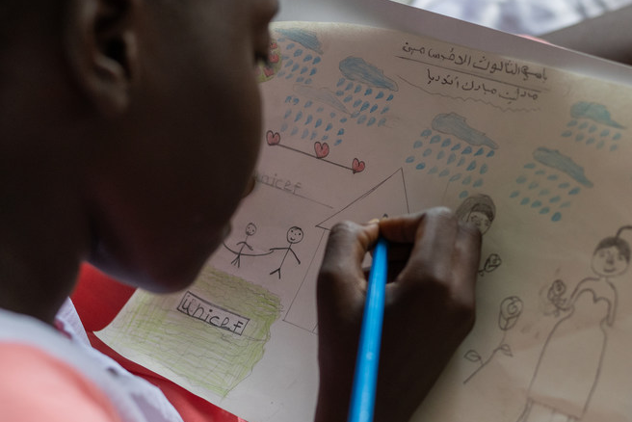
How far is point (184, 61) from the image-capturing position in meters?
0.31

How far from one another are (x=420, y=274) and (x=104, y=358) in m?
0.19

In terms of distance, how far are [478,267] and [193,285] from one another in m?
0.21

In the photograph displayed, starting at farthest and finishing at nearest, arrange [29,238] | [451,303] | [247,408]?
[247,408] → [451,303] → [29,238]

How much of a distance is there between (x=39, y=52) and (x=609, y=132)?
308 mm

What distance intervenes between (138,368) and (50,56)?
32 centimetres

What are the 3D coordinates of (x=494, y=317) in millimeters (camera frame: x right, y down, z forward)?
(104, 62, 445)

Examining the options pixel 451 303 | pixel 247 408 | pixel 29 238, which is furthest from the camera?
pixel 247 408

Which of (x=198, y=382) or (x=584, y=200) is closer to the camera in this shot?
(x=584, y=200)

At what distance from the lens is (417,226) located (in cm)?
45

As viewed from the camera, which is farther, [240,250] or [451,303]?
[240,250]

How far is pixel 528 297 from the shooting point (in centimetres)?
44

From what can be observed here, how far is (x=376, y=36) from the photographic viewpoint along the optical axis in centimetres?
50

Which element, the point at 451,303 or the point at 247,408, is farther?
the point at 247,408

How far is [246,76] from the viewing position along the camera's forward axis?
334 millimetres

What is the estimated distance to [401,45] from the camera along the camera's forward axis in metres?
0.49

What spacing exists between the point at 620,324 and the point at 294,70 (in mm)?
269

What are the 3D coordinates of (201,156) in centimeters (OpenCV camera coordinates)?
(-5, -2, 34)

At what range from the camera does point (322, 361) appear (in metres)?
0.46

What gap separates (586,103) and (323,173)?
17cm

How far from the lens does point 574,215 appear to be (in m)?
0.44

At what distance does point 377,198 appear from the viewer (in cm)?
49

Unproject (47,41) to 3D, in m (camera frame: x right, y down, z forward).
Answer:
(-0.10, -0.06, 0.29)
